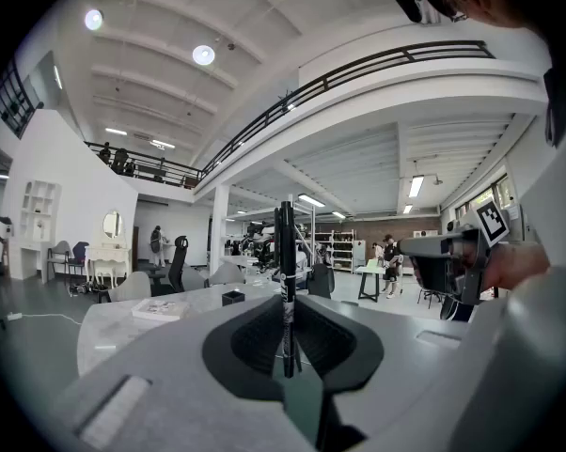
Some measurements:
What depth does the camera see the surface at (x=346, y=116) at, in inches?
It's about 48.4 in away.
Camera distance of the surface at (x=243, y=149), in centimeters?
Looks like 236.0 cm.
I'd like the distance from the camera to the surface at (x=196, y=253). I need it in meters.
It's roughly 5.822 m from the lens.
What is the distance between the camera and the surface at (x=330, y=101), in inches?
49.2 in from the camera.
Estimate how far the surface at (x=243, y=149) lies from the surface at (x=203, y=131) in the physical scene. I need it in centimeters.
Close to 571.4 cm.
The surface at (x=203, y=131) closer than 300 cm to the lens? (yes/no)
No.
